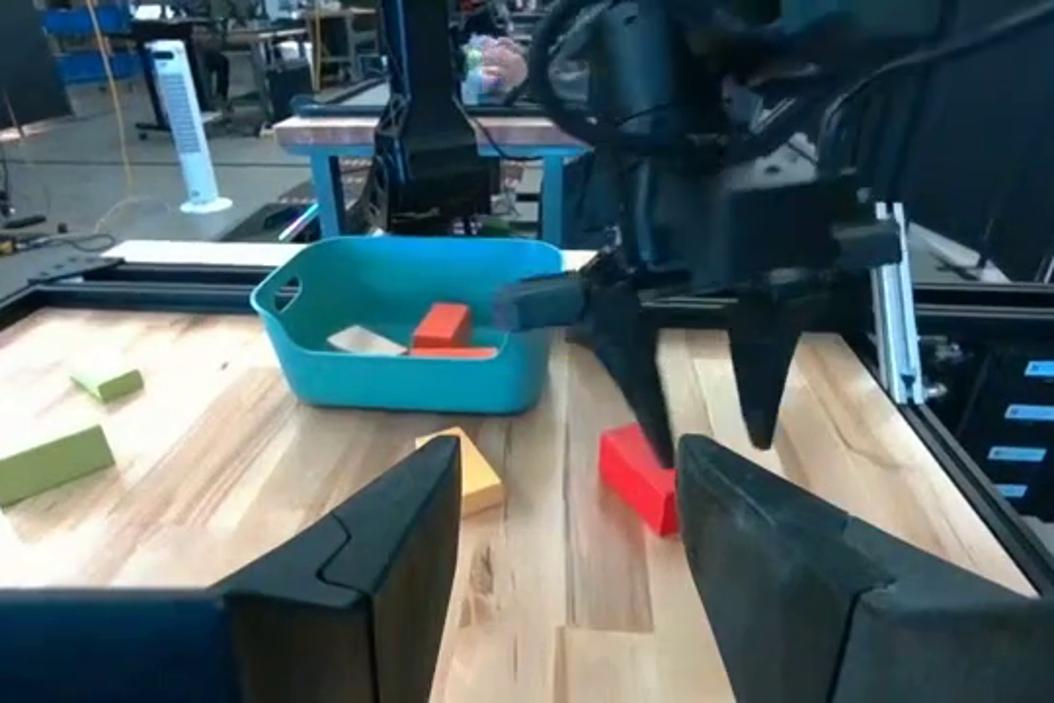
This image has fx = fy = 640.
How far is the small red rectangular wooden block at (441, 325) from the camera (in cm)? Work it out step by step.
Actual size ≈ 3.9 cm
Opposite edges: (418, 325), (469, 325)
Apparent size = 469 - 418 = 51 px
Depth = focal length × actual size / apparent size = 640 × 3.9 / 51 = 48.9 cm
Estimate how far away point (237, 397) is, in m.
0.46
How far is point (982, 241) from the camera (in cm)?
287.1
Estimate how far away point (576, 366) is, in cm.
48.8
